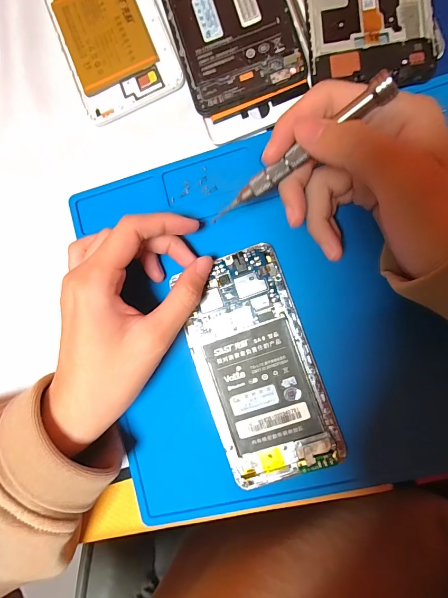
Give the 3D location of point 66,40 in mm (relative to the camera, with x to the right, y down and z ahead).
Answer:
(-108, -178, 233)

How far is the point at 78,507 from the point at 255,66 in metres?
0.280

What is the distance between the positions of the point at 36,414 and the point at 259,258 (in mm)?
152

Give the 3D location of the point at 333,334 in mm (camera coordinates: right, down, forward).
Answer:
(69, 23, 214)

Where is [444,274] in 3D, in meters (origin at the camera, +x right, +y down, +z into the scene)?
(0.095, -0.011, 0.146)

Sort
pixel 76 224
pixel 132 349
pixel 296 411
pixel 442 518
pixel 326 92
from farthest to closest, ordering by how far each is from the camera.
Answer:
pixel 442 518 → pixel 76 224 → pixel 296 411 → pixel 132 349 → pixel 326 92

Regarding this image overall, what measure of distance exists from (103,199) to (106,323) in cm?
10.2

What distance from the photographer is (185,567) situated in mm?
290

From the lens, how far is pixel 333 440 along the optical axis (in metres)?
0.204

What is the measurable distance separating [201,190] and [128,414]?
6.19 inches

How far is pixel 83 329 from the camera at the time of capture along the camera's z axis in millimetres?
175

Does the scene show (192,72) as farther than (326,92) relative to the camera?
Yes

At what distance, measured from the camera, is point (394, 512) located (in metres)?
0.325

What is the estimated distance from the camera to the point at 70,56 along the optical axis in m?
0.234

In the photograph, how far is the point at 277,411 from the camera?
0.690 feet

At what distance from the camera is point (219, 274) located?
214mm

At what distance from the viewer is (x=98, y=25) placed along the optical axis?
0.230 meters

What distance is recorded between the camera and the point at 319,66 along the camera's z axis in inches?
8.05

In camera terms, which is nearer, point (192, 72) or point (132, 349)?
point (132, 349)

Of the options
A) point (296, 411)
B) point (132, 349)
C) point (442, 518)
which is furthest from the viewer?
point (442, 518)

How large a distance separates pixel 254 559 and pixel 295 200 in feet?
0.823

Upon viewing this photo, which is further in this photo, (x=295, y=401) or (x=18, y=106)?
(x=18, y=106)

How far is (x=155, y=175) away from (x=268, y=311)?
11.9cm
